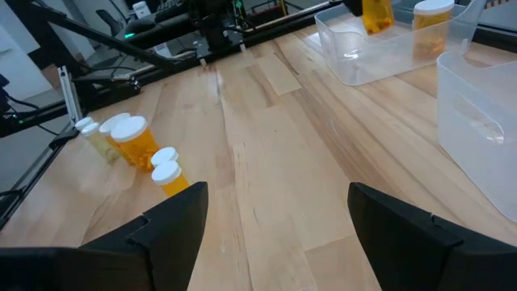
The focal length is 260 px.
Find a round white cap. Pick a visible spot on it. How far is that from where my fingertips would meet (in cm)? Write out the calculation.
Where the fingertips would meet: pixel (283, 191), depth ≈ 10.9 cm
Round white cap: pixel (167, 170), depth ≈ 24.3 cm
Forward = object depth - fingertip depth = 24.3 - 10.9 = 13.4 cm
Right of the fingertips ≈ -9.4 cm
Down from the fingertips ≈ 0.4 cm
Total distance = √(forward² + right² + down²) = √(13.4² + (-9.4)² + 0.4²) = 16.4 cm
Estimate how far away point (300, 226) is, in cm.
22.7
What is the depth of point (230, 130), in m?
0.385
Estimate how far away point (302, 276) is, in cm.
19.3
